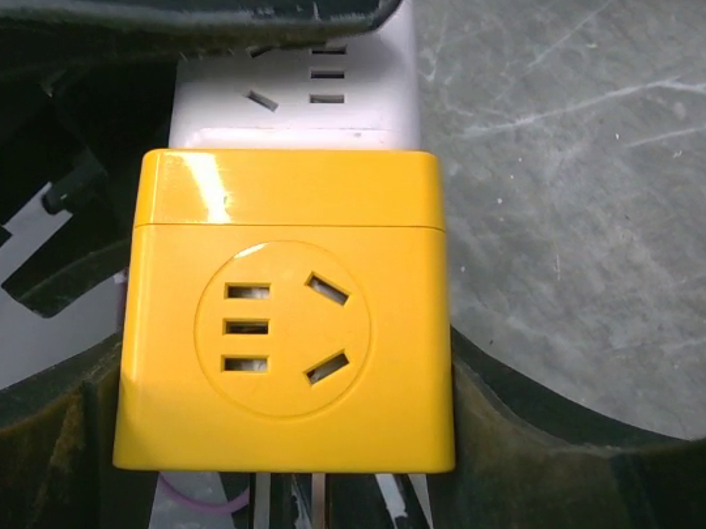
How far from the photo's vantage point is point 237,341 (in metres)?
0.100

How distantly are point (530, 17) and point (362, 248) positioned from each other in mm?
291

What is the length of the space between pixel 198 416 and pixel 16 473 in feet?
0.113

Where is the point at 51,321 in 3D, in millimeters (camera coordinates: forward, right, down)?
(486, -267, 51)

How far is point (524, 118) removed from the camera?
33.1 centimetres

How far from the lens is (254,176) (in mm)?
107

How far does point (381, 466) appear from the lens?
0.320 ft

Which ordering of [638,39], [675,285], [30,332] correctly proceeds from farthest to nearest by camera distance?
[30,332] > [638,39] > [675,285]

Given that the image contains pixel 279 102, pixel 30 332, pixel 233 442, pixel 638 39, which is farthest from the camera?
pixel 30 332

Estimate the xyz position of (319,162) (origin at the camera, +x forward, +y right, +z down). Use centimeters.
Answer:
(10.9, -0.7, -2.0)

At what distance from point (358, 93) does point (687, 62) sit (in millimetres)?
254

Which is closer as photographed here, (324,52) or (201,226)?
(201,226)

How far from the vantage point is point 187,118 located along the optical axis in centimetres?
11.9

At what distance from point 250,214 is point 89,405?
0.043 m

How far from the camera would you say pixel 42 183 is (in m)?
0.176

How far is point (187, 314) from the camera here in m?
0.101

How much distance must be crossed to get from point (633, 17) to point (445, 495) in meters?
0.302

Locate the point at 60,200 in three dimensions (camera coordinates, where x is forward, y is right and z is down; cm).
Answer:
(18.3, -9.8, -2.1)

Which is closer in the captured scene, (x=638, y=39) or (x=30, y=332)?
(x=638, y=39)

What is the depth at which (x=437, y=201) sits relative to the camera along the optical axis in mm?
111

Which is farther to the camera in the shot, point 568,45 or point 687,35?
point 568,45

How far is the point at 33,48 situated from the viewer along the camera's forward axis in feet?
0.339
